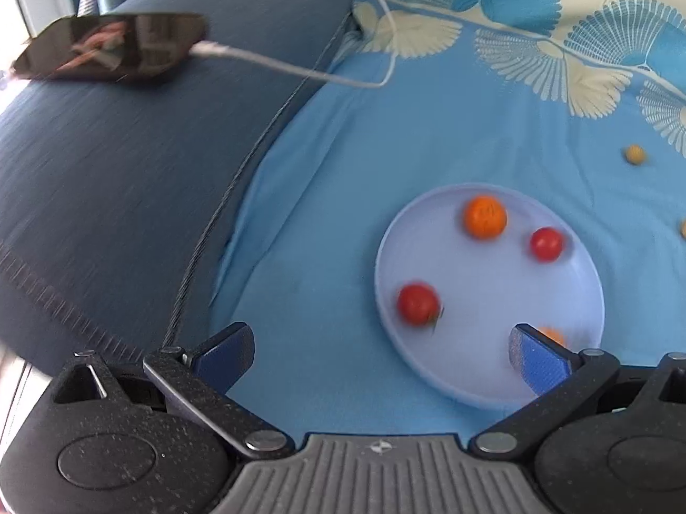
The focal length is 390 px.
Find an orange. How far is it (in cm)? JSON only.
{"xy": [484, 219], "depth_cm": 32.6}
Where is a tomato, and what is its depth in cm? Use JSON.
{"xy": [419, 306], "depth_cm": 27.3}
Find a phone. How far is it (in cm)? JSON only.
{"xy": [115, 48], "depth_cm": 19.5}
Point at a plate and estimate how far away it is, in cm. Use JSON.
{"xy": [489, 285], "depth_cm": 31.3}
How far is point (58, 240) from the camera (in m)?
0.151
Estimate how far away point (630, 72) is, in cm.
48.5
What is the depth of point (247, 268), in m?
0.302
